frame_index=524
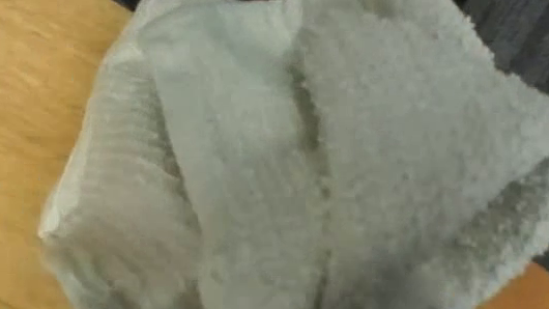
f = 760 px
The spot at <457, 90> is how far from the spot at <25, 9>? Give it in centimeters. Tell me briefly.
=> Roughly 24.6 centimetres in a straight line.
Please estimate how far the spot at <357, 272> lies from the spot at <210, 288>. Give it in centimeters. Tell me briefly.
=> approx 2.5 centimetres
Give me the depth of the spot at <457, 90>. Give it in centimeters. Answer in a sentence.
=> The spot at <457, 90> sits about 13.9 centimetres away.
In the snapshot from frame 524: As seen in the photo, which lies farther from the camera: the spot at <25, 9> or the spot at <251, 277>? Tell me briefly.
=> The spot at <25, 9>.
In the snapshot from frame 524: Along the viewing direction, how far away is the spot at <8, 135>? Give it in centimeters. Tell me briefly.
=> Around 33.1 centimetres.
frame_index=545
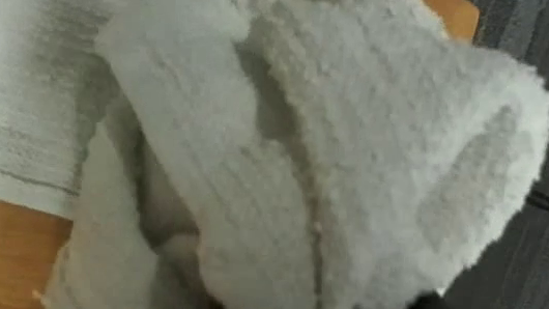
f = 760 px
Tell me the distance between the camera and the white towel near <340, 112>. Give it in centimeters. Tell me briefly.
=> 15.9 centimetres.
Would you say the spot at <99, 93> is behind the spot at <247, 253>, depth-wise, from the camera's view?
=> yes
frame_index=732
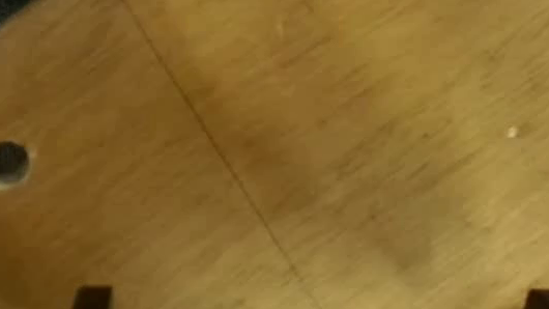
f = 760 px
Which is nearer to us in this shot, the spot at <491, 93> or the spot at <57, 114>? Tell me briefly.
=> Looks like the spot at <57, 114>.
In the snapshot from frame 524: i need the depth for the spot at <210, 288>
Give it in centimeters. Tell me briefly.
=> Looks like 13.1 centimetres.
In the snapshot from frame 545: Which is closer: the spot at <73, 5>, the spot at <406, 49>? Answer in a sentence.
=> It looks like the spot at <406, 49> is nearer.
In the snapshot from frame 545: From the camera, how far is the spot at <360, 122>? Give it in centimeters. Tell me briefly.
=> About 15.9 centimetres from the camera.
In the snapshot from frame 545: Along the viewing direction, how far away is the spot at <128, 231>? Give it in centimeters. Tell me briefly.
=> Estimated at 17.1 centimetres.
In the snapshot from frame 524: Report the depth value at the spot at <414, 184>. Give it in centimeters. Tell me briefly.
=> Estimated at 13.2 centimetres.
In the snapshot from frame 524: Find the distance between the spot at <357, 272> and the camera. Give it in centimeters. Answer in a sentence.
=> I'd say 13.1 centimetres.
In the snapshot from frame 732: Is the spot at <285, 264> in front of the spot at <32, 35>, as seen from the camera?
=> no
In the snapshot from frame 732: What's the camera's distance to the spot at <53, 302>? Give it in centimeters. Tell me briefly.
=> Estimated at 16.6 centimetres.
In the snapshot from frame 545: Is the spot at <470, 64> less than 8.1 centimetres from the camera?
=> no
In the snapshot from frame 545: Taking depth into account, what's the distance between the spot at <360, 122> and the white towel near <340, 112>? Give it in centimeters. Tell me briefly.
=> Close to 0.5 centimetres.
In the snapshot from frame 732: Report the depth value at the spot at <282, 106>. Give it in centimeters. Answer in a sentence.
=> The camera is 17.9 centimetres from the spot at <282, 106>.
